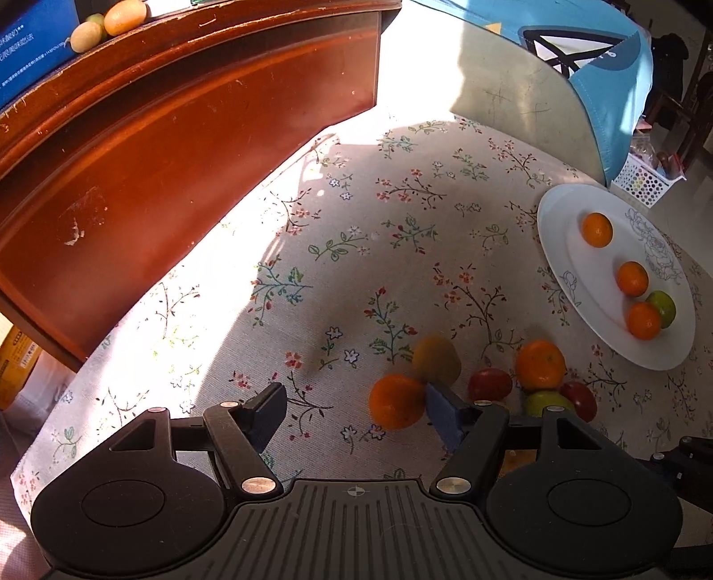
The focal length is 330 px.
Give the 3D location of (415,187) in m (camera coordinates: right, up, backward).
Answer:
(0.051, 0.107, -0.279)

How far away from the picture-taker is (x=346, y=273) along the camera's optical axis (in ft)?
0.75

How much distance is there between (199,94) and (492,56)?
305 millimetres

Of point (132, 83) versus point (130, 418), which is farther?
point (130, 418)

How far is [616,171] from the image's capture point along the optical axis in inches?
11.22

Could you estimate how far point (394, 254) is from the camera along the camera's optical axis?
0.786 ft

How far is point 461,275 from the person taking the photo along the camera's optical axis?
23.1cm

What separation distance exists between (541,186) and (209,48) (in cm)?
31.9

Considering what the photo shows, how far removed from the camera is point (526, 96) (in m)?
0.28

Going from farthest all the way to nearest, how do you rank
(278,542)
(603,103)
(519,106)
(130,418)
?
1. (519,106)
2. (603,103)
3. (130,418)
4. (278,542)

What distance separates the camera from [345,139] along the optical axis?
12.32 inches

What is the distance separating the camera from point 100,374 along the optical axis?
0.585 ft

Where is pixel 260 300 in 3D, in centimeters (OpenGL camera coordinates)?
(-6.5, 0.5, -21.5)

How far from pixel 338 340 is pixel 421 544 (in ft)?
0.53

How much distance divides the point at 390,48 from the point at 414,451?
433mm

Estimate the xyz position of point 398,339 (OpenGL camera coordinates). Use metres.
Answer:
(0.025, -0.019, -0.203)

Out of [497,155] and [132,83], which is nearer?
[132,83]

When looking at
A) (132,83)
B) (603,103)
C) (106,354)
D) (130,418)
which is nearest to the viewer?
(132,83)

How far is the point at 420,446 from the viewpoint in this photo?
169mm

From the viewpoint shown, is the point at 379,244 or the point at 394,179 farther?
the point at 394,179

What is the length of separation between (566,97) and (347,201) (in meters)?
0.27

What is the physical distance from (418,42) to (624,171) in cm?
106.5

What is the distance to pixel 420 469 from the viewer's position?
16.2cm
